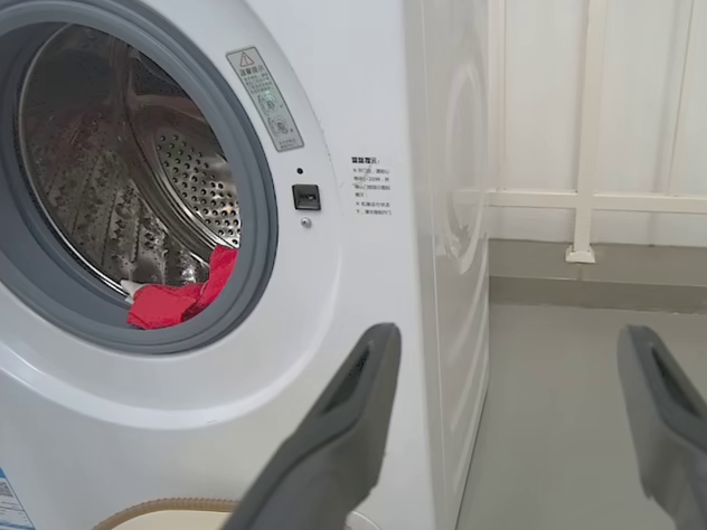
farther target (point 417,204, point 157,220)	Point 157,220
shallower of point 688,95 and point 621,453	Point 621,453
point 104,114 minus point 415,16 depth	0.449 meters
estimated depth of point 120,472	0.678 meters
